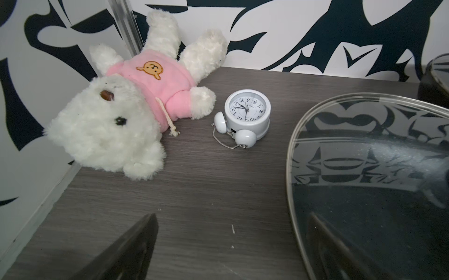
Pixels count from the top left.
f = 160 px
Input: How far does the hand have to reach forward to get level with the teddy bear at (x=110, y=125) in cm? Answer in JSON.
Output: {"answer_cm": 11.1}
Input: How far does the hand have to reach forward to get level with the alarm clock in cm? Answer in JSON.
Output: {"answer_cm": 16.6}
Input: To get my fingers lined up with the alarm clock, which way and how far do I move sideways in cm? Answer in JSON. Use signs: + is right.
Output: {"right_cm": 2.4}
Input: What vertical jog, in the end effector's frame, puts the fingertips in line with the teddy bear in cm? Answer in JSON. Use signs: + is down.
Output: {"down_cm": -1.2}
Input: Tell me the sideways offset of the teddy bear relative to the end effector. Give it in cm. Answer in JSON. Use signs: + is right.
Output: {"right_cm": -14.3}
